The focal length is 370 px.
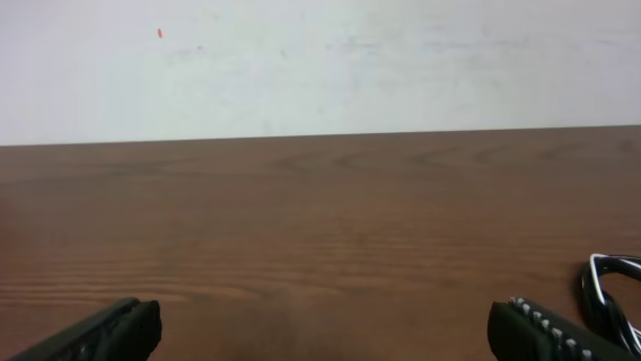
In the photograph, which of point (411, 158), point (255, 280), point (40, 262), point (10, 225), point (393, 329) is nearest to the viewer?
point (393, 329)

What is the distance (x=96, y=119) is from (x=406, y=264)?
0.54 m

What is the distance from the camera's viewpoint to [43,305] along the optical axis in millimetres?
312

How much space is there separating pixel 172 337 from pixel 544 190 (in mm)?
450

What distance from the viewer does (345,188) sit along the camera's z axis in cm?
46.9

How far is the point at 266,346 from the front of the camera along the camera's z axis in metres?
0.27

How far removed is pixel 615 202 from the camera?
432 millimetres

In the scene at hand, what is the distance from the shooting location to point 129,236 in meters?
0.39

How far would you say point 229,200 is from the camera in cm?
45.2

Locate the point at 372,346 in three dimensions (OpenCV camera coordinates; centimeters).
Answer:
(4.0, 12.5, 27.1)

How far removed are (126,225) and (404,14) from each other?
46.5 cm

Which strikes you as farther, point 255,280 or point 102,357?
point 255,280

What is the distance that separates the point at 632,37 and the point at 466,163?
1.127 ft

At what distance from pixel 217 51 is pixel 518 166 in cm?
46.9

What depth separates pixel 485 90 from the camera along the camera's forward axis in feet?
1.95

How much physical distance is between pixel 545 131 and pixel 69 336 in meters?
0.71

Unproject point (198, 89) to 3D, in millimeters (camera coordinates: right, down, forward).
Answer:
(-190, -141, 577)

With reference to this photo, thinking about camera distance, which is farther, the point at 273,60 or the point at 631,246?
the point at 273,60

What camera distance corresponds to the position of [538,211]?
0.42m

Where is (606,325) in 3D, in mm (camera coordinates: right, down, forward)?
(214, 108, 264)

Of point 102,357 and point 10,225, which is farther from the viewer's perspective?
point 10,225

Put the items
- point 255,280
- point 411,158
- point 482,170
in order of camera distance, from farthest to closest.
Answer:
1. point 411,158
2. point 482,170
3. point 255,280

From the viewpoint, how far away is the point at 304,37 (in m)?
0.55
